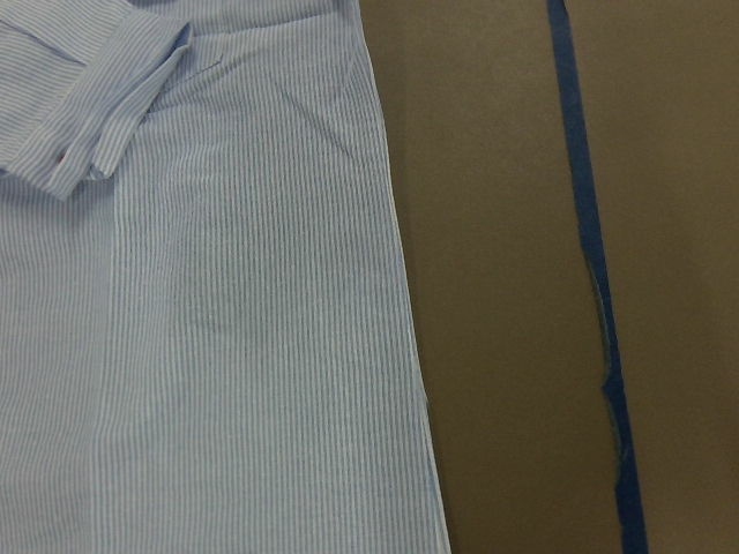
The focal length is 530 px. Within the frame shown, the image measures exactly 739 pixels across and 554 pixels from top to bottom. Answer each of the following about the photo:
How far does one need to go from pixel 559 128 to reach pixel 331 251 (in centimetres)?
12.5

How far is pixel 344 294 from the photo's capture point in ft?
0.83

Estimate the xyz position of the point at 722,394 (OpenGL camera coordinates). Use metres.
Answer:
(0.148, -0.050, -0.223)

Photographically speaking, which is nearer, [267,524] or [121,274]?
[267,524]

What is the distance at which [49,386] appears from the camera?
0.26 meters

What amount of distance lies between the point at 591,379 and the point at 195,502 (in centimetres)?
18.4

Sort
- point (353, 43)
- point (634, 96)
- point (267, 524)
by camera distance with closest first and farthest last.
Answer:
point (267, 524) → point (634, 96) → point (353, 43)

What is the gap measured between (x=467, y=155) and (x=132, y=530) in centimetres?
23.5

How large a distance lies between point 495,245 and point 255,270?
116mm

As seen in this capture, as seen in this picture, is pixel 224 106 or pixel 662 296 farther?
pixel 224 106

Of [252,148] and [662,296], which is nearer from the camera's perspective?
[662,296]

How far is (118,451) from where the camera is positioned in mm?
249

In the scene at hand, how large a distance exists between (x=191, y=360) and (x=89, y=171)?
11.1 centimetres

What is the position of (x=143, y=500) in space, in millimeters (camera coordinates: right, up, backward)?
(-104, -103, -244)

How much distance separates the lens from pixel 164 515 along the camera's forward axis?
24.1 cm

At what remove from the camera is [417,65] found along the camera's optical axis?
0.904 ft

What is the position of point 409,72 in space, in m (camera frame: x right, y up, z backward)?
(0.020, 0.105, -0.275)

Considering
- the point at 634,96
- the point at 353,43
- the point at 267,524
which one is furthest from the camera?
the point at 353,43

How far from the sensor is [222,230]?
0.27 meters

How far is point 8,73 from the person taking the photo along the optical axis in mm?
287

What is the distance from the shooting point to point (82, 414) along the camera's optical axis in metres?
0.26

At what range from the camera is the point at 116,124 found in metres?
0.28

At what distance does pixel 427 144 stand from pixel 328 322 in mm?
101
